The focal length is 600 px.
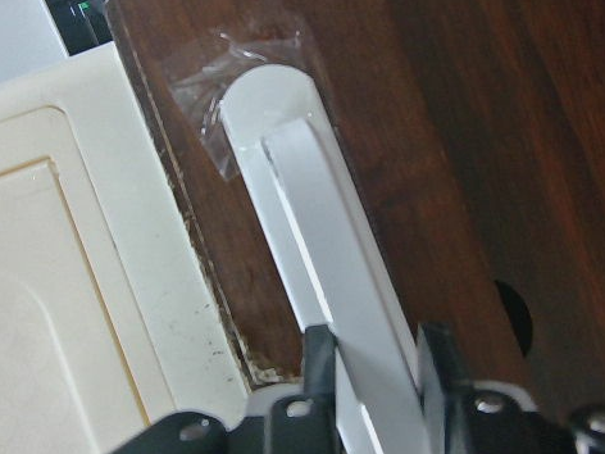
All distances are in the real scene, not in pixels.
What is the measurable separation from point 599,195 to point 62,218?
20.6 cm

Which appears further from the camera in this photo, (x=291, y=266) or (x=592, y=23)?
(x=592, y=23)

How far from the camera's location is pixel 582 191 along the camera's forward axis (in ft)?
0.749

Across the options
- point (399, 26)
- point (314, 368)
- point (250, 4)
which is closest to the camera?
point (314, 368)

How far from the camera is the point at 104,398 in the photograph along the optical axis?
230mm

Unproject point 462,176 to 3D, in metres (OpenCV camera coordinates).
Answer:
(0.062, -0.020, 0.228)

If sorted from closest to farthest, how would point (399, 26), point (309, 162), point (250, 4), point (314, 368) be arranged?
point (314, 368) → point (309, 162) → point (250, 4) → point (399, 26)

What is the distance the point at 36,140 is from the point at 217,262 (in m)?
0.093

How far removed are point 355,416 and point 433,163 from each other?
0.264 feet

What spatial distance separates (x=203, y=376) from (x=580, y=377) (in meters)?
0.144

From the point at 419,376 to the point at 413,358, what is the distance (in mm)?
15

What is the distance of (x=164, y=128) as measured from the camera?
0.192m

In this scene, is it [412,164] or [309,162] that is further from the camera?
[412,164]

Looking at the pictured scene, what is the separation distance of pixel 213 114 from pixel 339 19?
0.050 metres

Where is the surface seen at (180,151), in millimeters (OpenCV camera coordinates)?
(-39, -24, 191)

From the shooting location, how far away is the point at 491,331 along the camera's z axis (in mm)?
189

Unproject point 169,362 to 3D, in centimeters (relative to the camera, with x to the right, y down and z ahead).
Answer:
(-4.9, 5.0, 23.0)

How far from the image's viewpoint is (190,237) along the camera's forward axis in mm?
226

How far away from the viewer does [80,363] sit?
9.08 inches

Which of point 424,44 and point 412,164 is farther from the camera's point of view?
point 424,44

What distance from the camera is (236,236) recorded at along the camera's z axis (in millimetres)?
191

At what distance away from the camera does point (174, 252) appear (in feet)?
0.751

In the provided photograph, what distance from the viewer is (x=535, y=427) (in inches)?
4.23
